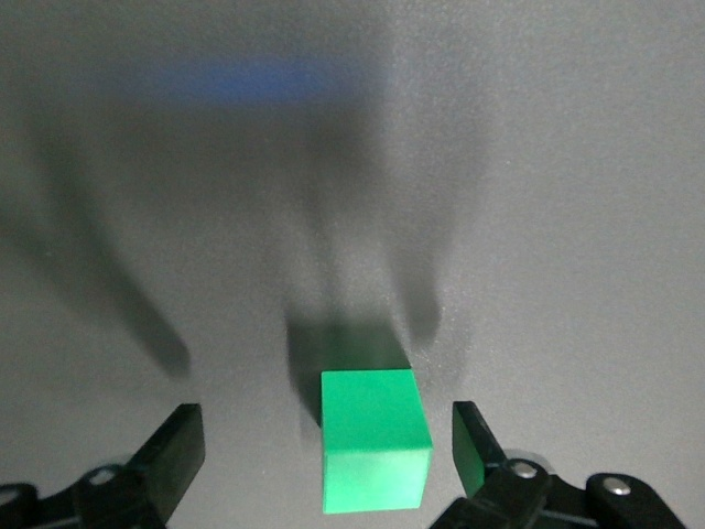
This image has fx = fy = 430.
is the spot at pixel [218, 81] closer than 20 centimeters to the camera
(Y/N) Y
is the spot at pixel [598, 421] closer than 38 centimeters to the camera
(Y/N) Y
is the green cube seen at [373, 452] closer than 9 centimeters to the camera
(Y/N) N
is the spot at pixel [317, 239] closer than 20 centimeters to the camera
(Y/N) Y
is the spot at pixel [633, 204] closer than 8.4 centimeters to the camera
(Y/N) N
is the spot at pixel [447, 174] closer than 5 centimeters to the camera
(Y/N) N
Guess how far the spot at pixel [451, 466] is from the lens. It's 19.5 centimeters away.
